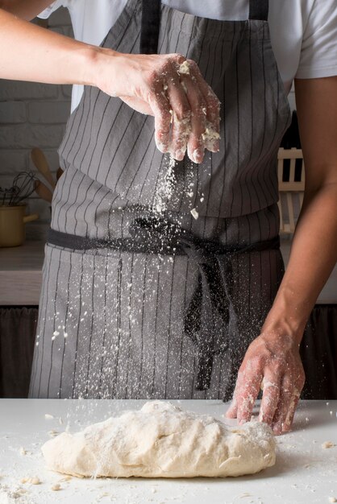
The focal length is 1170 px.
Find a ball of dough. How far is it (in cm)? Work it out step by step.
Location: (163, 446)
Edge pixels: (42, 448), (274, 444)
Apparent size = √((274 − 42)² + (448 − 444)²) = 232 px
Real size ≈ 32.0 cm
Depth = focal length × real size ÷ apparent size = 1170 × 32.0 ÷ 232 = 161.4 cm
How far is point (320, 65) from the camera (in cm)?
206.1
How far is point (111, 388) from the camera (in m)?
2.00
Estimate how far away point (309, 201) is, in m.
2.10
